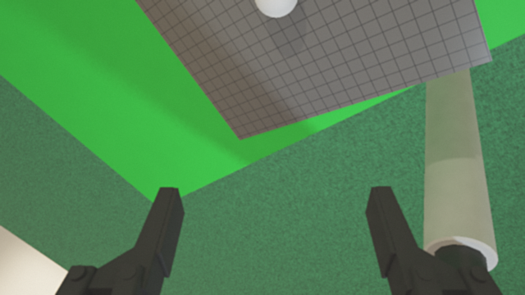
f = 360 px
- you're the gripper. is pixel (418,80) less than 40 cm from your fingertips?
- Yes.
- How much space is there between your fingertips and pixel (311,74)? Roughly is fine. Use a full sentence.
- The distance separating pixel (311,74) from the fingertips is 29 cm.
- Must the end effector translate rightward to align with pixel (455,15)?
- Yes.
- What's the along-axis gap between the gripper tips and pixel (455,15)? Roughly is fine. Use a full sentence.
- Along the gripper's pointing direction, pixel (455,15) lies ahead of the fingertips by 23 cm.
